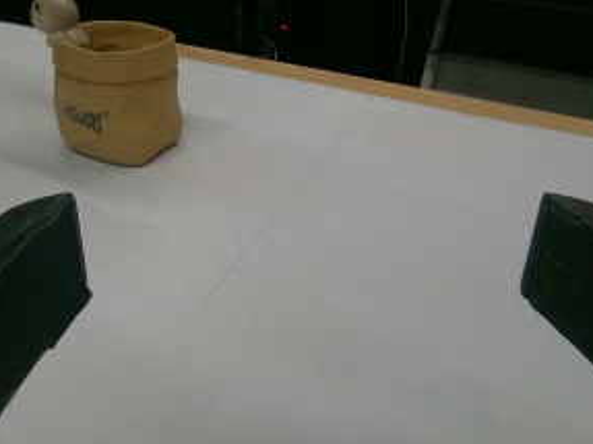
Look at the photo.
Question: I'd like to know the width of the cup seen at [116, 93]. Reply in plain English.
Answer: About 7.8 cm.

